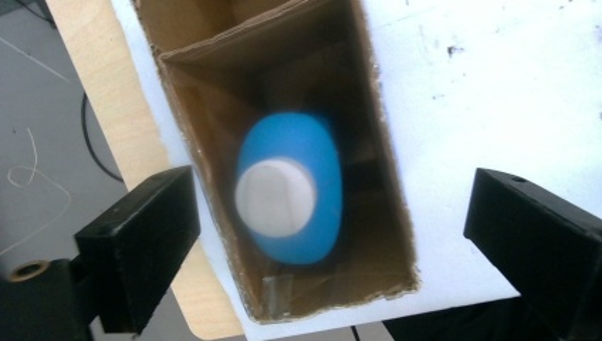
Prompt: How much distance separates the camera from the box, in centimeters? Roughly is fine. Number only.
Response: 23

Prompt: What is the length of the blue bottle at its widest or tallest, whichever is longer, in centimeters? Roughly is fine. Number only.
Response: 8

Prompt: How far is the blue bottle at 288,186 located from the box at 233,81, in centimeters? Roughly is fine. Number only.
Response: 14

